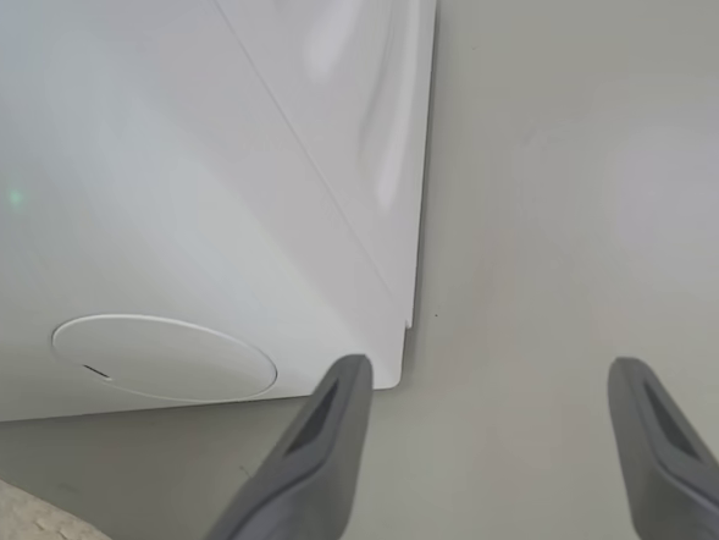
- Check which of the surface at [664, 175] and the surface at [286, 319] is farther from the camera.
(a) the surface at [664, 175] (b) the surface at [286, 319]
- a
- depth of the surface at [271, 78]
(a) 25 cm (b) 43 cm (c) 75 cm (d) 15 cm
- a
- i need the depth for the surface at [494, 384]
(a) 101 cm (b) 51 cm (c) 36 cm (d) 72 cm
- c
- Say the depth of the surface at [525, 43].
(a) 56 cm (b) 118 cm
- a
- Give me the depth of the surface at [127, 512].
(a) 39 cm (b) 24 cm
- a
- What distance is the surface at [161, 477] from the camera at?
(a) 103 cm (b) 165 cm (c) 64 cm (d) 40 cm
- d
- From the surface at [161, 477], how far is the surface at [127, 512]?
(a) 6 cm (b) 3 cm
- b
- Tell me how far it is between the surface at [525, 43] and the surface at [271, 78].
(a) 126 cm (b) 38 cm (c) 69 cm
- b
